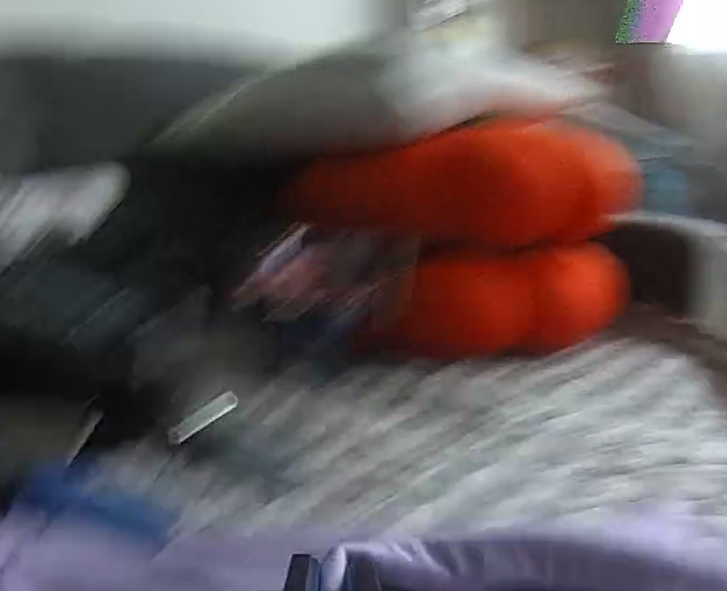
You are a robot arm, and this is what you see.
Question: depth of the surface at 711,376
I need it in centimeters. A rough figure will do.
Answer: Along the camera's viewing axis, the surface at 711,376 is 70 centimeters out.

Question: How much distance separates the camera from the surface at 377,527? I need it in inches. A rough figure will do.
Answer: Looking through the camera, the surface at 377,527 is about 12 inches away.

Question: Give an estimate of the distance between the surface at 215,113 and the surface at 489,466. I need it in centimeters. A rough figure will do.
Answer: Measured in 3D, the distance from the surface at 215,113 to the surface at 489,466 is 52 centimeters.

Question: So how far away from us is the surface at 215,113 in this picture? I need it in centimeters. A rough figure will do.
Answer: Along the camera's viewing axis, the surface at 215,113 is 72 centimeters out.

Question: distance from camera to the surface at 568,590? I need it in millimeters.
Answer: The z-distance from the camera to the surface at 568,590 is 168 millimeters.

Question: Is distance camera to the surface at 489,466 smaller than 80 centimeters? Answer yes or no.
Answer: yes

